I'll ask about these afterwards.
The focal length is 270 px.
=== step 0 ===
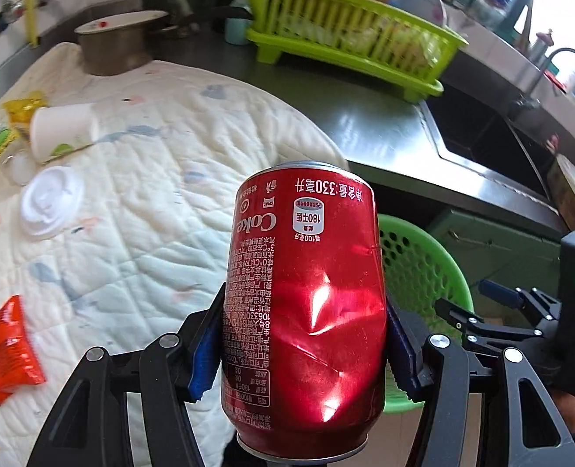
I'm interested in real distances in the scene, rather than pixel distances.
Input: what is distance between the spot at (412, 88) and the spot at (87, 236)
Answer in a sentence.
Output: The segment joining the spot at (412, 88) and the spot at (87, 236) has a length of 551 millimeters.
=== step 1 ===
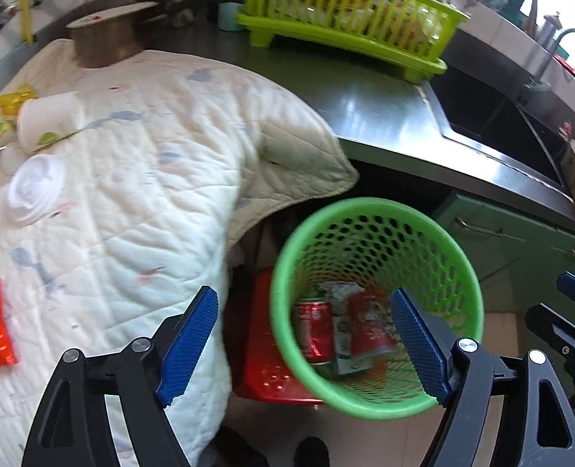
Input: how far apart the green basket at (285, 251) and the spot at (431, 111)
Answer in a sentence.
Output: distance from the green basket at (285, 251) to the spot at (431, 111) is roughly 342 millimeters
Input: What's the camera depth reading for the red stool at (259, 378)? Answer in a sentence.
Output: The distance from the camera to the red stool at (259, 378) is 431 millimeters.
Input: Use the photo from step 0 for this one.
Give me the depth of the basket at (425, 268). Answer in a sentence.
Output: In camera coordinates, the basket at (425, 268) has a depth of 393 millimeters.
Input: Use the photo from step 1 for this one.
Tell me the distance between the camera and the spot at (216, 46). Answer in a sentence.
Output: Looking through the camera, the spot at (216, 46) is about 396 millimeters away.
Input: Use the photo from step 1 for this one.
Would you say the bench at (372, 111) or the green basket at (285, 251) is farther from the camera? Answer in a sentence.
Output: Of the bench at (372, 111) and the green basket at (285, 251), the one with the larger depth is the bench.
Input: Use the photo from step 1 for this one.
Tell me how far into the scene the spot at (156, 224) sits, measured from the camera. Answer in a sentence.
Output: Measured from the camera, the spot at (156, 224) is 207 millimeters away.
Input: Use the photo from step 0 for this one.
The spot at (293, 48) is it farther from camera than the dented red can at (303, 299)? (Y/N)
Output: Y.
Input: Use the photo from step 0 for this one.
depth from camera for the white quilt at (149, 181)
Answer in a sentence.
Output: The camera is separated from the white quilt at (149, 181) by 251 millimeters.
